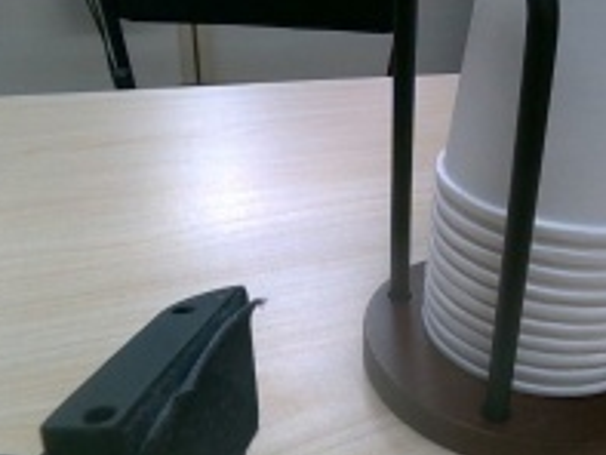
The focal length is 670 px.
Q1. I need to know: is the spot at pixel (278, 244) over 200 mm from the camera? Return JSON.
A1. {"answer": true}

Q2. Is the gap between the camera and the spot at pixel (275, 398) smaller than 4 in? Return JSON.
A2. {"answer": false}

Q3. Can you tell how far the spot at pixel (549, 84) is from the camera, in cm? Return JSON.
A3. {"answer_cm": 13.4}

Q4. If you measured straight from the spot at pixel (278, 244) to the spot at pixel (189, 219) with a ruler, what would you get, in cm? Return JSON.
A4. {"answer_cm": 4.7}

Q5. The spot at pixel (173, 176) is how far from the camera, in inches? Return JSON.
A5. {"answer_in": 14.1}

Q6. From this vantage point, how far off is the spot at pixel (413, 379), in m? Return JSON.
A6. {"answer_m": 0.188}

